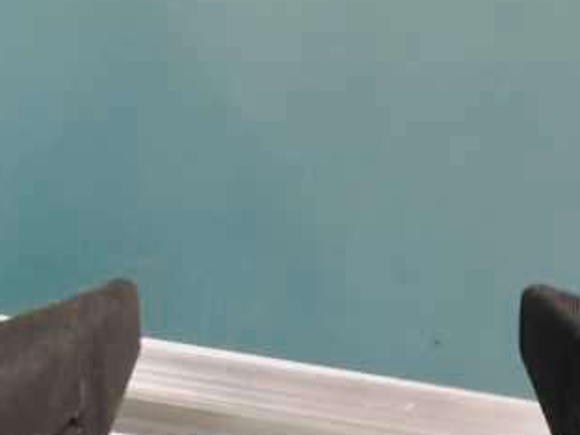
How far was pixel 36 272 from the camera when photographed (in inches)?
10.16

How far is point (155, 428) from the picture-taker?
0.722 feet

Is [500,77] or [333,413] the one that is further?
[500,77]

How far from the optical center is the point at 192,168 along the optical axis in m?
0.269

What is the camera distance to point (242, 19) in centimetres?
28.4

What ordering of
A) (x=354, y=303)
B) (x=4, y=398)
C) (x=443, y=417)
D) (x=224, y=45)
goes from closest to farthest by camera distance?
1. (x=4, y=398)
2. (x=443, y=417)
3. (x=354, y=303)
4. (x=224, y=45)

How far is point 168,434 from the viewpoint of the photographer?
8.66 inches

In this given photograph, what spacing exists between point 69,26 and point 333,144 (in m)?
0.069

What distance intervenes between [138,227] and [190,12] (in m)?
0.056

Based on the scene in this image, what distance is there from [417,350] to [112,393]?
4.43 inches

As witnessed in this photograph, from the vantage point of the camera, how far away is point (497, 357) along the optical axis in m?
0.256

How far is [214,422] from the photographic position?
220mm

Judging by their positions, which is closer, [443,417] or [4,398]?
[4,398]

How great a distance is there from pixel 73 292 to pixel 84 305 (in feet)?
0.378

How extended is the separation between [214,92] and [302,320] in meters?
0.059

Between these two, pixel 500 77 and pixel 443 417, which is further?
pixel 500 77

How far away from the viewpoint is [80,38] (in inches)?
11.03

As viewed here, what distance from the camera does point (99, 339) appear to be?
145mm

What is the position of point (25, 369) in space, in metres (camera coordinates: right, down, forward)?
(-0.026, 0.015, 0.117)

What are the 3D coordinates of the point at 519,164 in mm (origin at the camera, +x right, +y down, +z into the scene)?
(53, -12, 273)

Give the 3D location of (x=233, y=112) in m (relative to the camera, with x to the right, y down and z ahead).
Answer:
(-0.013, -0.024, 0.275)

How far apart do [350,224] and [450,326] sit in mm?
32

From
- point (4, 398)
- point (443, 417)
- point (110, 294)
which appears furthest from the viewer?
point (443, 417)
